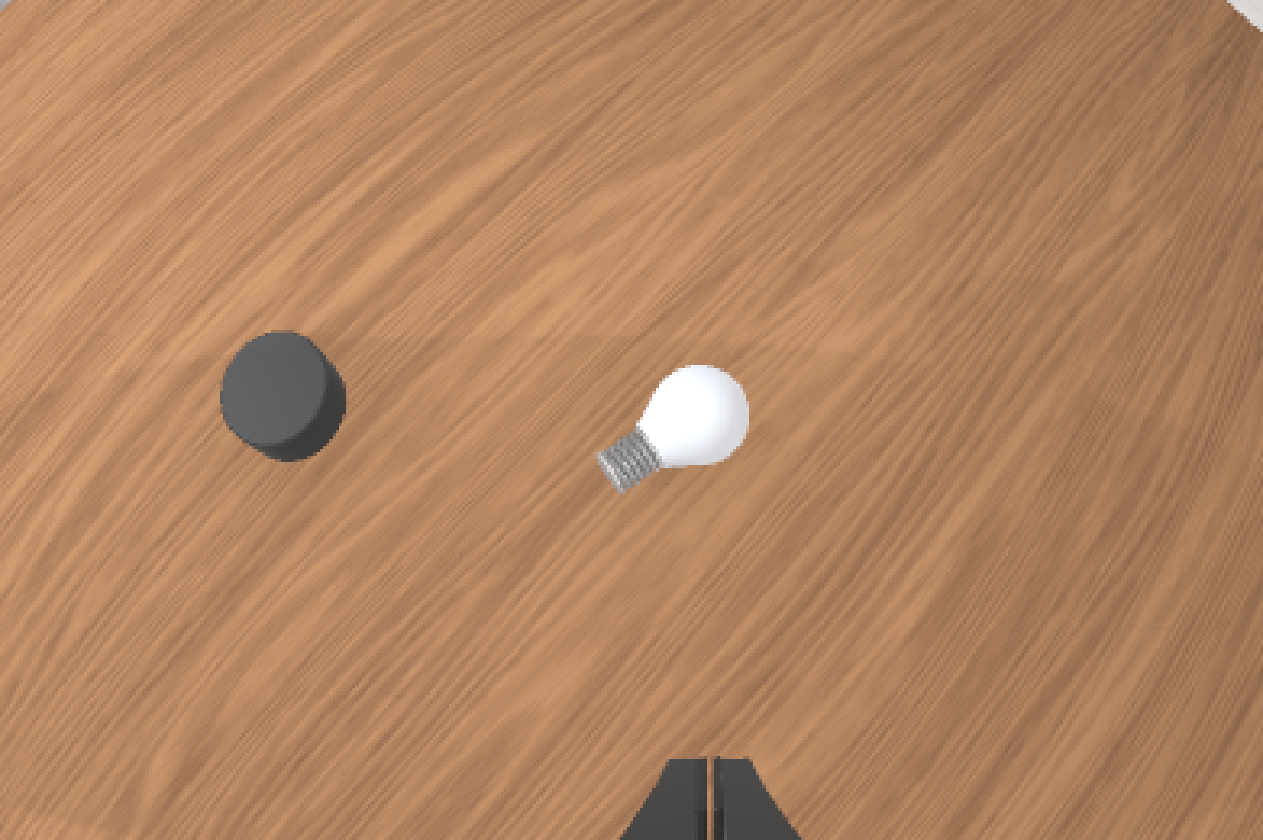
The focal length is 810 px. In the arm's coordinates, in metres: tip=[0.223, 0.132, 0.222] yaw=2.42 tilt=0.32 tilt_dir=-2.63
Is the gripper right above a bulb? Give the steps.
Bulb: pixel (679, 428)
Where the gripper would land: (663, 721)
Error right in the image ≈ 0.003 m
Error up in the image ≈ 0.097 m
Image right, in the arm's axes = (cos(yaw), sin(yaw)) = (cos(2.42), sin(2.42)) = (-0.751, 0.661)
Image up, in the arm's axes = (-sin(yaw), cos(yaw)) = (-0.661, -0.751)
Move = error right × image right + error up × image up = 0.003 × (-0.751, 0.661) + 0.097 × (-0.661, -0.751) = (-0.066, -0.071) m
Target = tip + move = (0.223, 0.132) + (-0.066, -0.071) = (0.157, 0.061) m
Length of the move = √((-0.066)² + (-0.071)²) = 0.097 m
Lined up (within 0.02 m)? 0.097 ≥ 0.02, so no
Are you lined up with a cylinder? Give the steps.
Cylinder: pixel (282, 395)
Where the gripper would land: (663, 721)
Error right in the image ≈ -0.138 m
Error up in the image ≈ 0.107 m
Image right, in the arm's axes = (cos(yaw), sin(yaw)) = (cos(2.42), sin(2.42)) = (-0.751, 0.661)
Image up, in the arm's axes = (-sin(yaw), cos(yaw)) = (-0.661, -0.751)
Move = error right × image right + error up × image up = -0.138 × (-0.751, 0.661) + 0.107 × (-0.661, -0.751) = (0.033, -0.172) m
Target = tip + move = (0.223, 0.132) + (0.033, -0.172) = (0.256, -0.040) m
Length of the move = √(0.033² + (-0.172)²) = 0.175 m
Lined up (within 0.02 m)? 0.175 ≥ 0.02, so no
